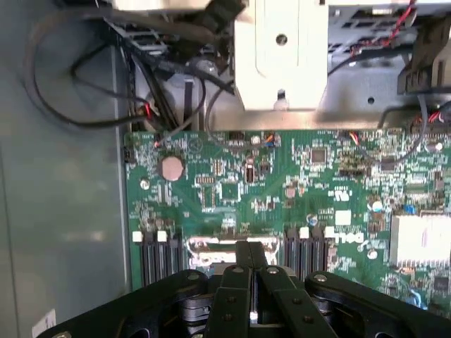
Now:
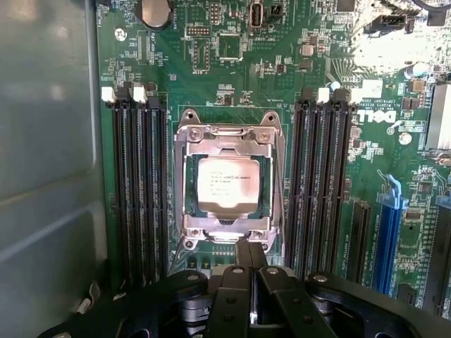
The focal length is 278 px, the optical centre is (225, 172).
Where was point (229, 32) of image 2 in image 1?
[229, 180]
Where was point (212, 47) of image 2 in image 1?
[216, 191]
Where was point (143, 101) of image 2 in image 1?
[165, 240]
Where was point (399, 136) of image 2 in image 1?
[368, 252]
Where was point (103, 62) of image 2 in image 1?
[131, 204]
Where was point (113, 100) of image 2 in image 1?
[141, 240]
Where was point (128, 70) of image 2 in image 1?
[151, 210]
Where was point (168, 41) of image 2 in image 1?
[182, 188]
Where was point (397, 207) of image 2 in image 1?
hidden
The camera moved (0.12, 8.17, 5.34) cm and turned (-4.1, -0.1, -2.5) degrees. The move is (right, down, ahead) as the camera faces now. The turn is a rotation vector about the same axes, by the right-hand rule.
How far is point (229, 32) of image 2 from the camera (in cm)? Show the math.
Match in image 1: (229, 180)
Lens distortion: small
With the camera's turn undone = (229, 180) rotated by (4.1, 0.1, 2.5) degrees = (230, 160)
Shift in y = 160 - 32 = 128 px
Pixels from centre = 160 - 172 = -12 px
Depth = (focal length × move down - pixels from centre × move ahead) / shift = (278 × 8.17 - (-12) × 5.34) / 128 = (2271.26 - (-64.08)) / 128 = 2335.34 / 128 = 18.2 cm
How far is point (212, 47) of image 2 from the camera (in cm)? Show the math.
Match in image 1: (216, 191)
Lens distortion: small
With the camera's turn undone = (216, 191) rotated by (4.1, 0.1, 2.5) degrees = (216, 171)
Shift in y = 171 - 47 = 124 px
Pixels from centre = 171 - 172 = -1 px
Depth = (focal length × move down - pixels from centre × move ahead) / shift = (278 × 8.17 - (-1) × 5.34) / 124 = (2271.26 - (-5.34)) / 124 = 2276.6 / 124 = 18.4 cm
